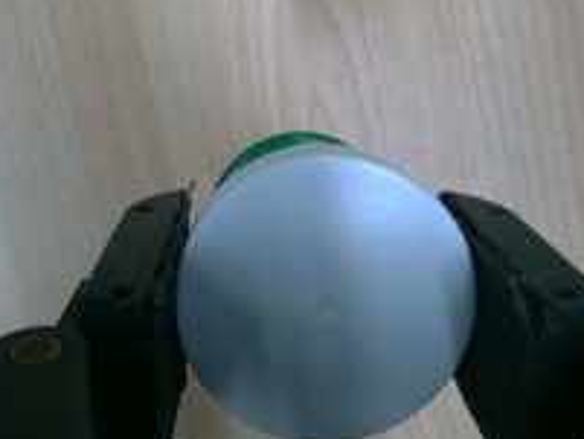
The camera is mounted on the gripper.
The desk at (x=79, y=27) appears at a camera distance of 7.0 inches.
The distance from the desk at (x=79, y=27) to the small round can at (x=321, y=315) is 5.3 inches.
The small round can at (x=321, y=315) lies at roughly 3.3 inches from the camera.
